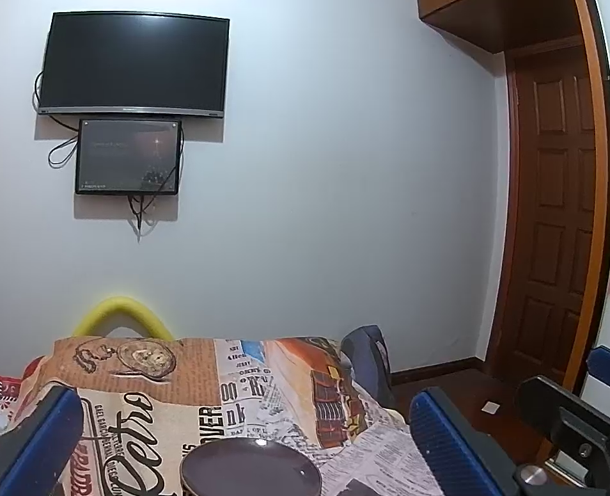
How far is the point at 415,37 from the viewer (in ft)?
6.182

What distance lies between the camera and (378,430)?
0.639 meters

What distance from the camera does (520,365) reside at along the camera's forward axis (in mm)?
2052

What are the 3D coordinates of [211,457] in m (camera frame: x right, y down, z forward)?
(-0.129, 0.305, 0.501)

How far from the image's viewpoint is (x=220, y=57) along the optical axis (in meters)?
1.425

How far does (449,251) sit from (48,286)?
199.9 centimetres

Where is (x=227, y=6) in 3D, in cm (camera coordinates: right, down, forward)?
(-29.8, -106.5, 146.8)

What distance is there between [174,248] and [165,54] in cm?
78.7

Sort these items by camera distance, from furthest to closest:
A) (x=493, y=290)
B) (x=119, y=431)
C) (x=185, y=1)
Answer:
(x=493, y=290) > (x=185, y=1) > (x=119, y=431)

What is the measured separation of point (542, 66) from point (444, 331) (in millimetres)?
1706

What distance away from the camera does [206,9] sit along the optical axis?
4.703ft

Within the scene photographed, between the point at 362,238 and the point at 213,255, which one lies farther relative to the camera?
the point at 362,238

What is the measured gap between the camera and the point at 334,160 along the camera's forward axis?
1.754m

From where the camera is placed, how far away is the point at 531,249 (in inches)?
80.16

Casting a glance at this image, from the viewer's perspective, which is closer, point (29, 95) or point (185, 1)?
point (29, 95)

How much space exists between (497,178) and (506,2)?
110.8 cm

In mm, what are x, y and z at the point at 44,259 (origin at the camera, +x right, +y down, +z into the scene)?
(-1003, 30, 1283)

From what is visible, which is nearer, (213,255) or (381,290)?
(213,255)

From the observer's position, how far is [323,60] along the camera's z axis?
1680 mm

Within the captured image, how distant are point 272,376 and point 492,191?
2.021 metres

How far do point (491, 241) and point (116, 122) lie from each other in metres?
2.156

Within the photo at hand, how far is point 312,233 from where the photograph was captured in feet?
5.739

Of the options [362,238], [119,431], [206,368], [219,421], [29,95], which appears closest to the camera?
[119,431]
